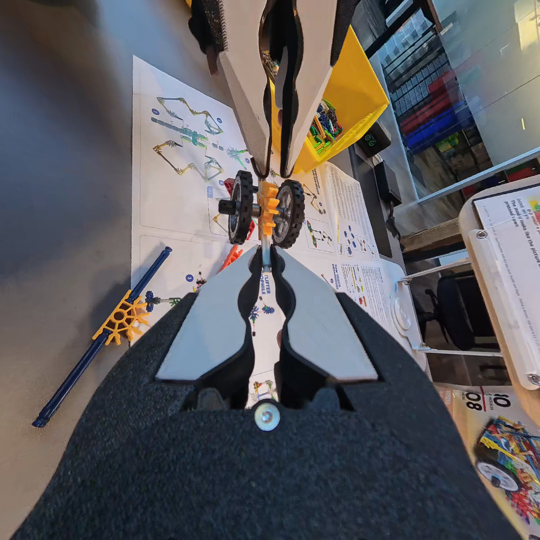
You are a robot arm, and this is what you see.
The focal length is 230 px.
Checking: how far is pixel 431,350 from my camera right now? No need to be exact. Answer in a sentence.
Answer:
Pixel 431,350 has a depth from the camera of 0.42 m.
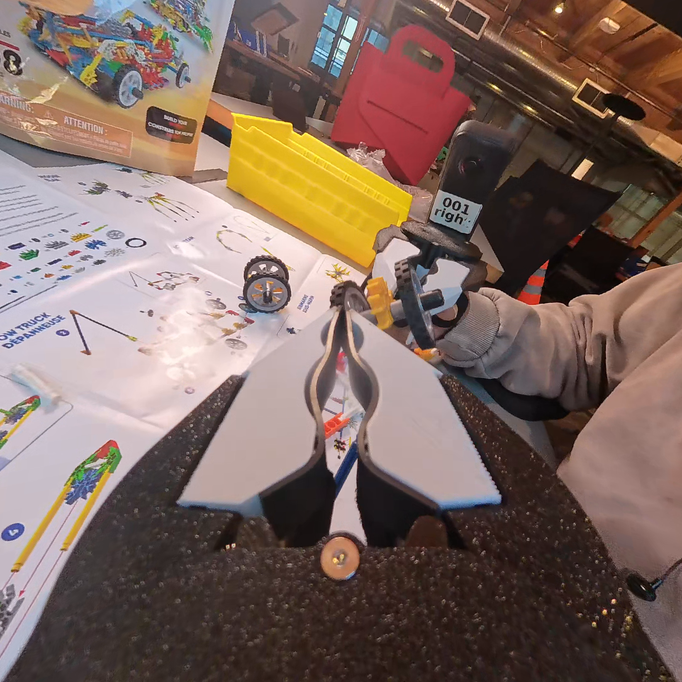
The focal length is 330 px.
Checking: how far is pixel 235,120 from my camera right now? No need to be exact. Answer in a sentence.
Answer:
Pixel 235,120 has a depth from the camera of 0.49 m.
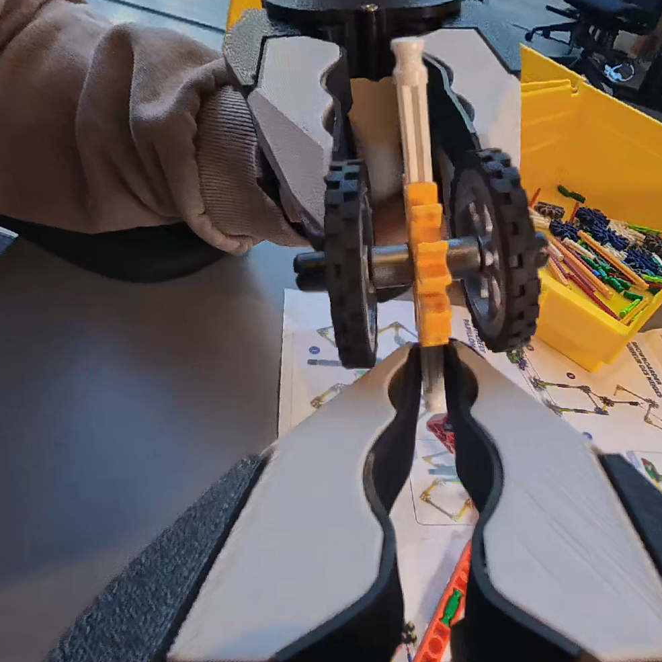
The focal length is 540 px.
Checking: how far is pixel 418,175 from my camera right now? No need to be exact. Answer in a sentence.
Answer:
Pixel 418,175 has a depth from the camera of 0.12 m.
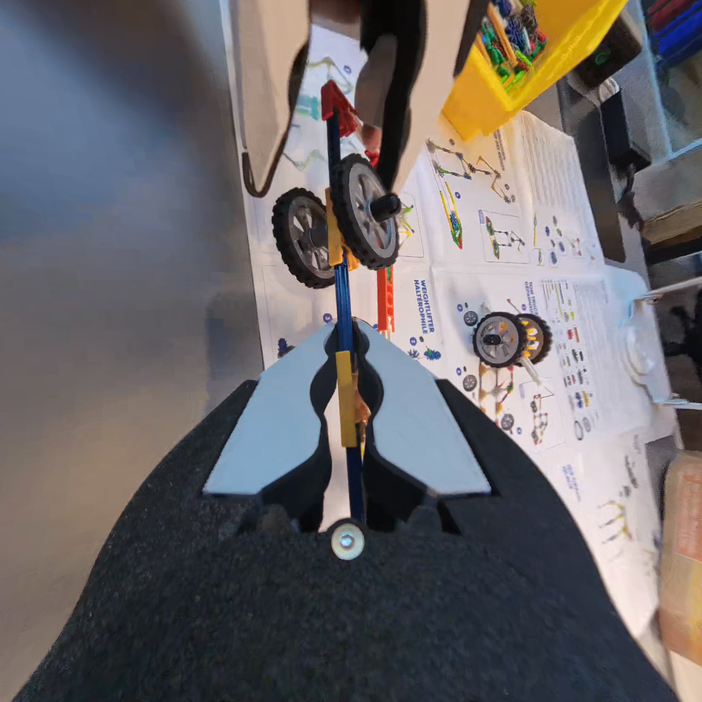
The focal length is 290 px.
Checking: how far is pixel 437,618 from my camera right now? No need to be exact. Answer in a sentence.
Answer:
Pixel 437,618 has a depth from the camera of 0.04 m.
